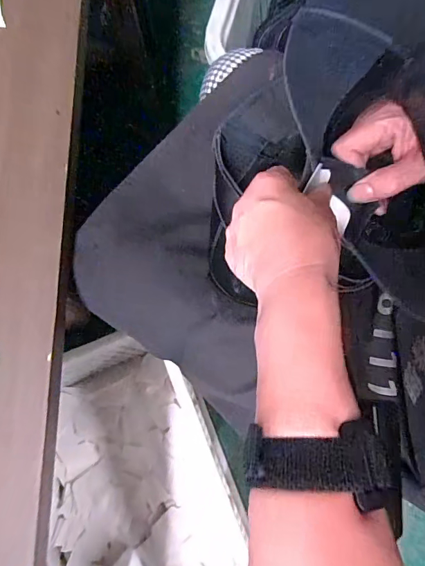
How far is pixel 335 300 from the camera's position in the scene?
0.209 meters

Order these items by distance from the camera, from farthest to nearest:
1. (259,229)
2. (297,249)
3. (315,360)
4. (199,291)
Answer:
1. (199,291)
2. (259,229)
3. (297,249)
4. (315,360)

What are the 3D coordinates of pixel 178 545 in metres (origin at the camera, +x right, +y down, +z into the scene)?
(-0.051, 0.431, 0.698)

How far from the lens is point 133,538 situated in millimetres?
710

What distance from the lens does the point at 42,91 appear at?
0.421m

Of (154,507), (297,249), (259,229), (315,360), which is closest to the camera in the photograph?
(315,360)

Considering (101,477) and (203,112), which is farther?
(101,477)

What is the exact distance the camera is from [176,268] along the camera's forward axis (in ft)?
1.320

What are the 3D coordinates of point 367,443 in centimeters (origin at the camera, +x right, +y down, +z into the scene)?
(7.2, 7.2, 18.5)

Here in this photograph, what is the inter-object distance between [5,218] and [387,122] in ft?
1.143

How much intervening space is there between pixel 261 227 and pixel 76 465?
66.4cm

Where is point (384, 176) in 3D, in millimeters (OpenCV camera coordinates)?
(121, -76, 269)

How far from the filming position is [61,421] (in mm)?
762

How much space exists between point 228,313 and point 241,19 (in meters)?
0.698

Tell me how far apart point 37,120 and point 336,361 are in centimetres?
38.3

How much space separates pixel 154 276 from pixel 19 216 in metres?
0.142

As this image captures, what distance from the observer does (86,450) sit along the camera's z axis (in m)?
0.751

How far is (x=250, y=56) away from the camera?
0.431 m

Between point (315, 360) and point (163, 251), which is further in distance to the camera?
point (163, 251)

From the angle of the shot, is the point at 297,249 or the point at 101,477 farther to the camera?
the point at 101,477

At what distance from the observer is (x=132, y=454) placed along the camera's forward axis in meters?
0.745

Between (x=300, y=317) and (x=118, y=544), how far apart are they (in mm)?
699

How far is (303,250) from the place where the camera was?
226 mm
